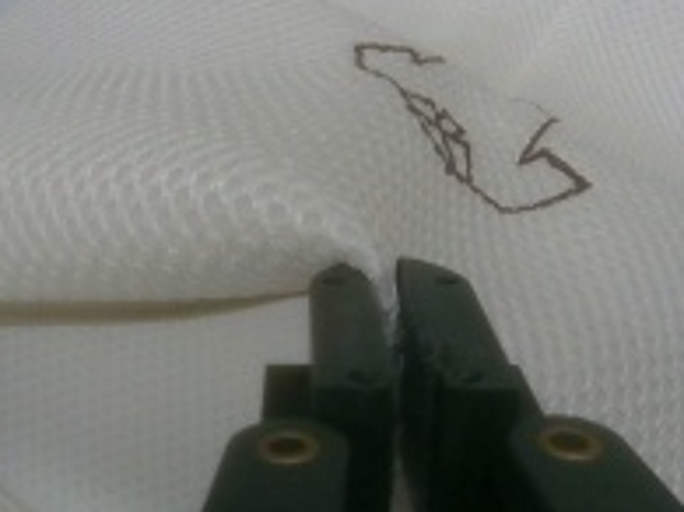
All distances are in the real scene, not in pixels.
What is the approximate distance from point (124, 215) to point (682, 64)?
0.183m

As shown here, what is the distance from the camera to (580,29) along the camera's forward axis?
243mm

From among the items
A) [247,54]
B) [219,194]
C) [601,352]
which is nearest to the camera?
[219,194]

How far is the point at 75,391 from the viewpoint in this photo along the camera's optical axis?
0.166 metres

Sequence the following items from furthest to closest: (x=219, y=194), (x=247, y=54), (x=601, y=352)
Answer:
(x=247, y=54) → (x=601, y=352) → (x=219, y=194)

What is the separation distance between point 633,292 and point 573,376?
29 mm

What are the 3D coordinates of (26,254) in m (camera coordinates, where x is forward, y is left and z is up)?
(0.140, 0.059, 0.000)

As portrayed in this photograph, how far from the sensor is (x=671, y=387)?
0.154 metres

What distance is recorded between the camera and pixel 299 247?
121 millimetres

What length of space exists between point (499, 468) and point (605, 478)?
0.40 inches

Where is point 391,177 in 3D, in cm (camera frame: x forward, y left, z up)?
(17.1, -1.1, 1.7)

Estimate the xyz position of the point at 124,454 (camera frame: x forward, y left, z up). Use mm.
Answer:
(165, 48, -43)

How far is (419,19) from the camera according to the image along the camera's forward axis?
0.804 ft

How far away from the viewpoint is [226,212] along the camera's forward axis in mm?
124

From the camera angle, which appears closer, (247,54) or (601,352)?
(601,352)

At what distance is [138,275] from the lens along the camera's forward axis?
137 millimetres

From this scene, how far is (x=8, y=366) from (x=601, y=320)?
127 millimetres

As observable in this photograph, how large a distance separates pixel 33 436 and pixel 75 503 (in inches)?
0.69

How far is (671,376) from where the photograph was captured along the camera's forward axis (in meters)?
0.154

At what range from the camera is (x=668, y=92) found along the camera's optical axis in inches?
9.13

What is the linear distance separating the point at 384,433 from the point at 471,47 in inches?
7.30

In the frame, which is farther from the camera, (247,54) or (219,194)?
(247,54)
